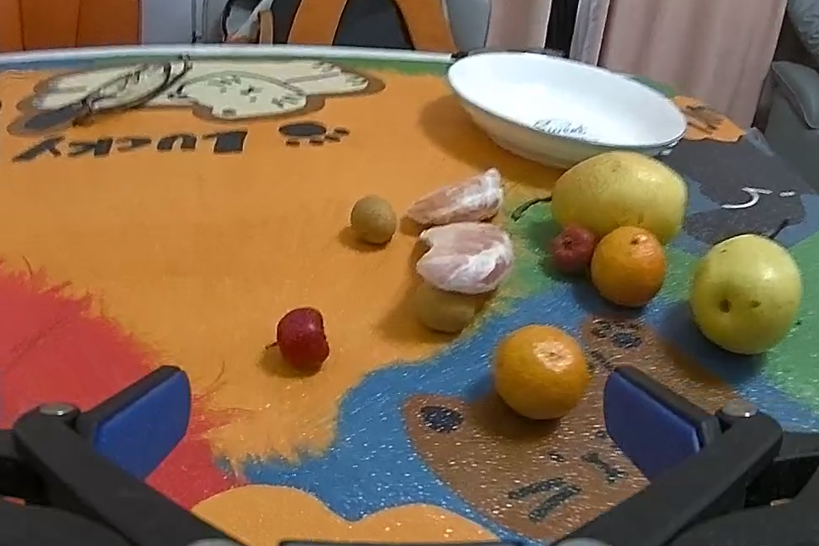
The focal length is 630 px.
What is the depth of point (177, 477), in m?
0.208
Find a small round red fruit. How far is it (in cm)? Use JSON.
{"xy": [300, 334], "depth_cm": 25.6}
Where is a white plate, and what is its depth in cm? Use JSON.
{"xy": [616, 112], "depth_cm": 54.1}
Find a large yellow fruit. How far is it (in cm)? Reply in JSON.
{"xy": [607, 193], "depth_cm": 33.6}
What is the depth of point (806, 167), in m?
1.740
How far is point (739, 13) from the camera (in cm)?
180.1
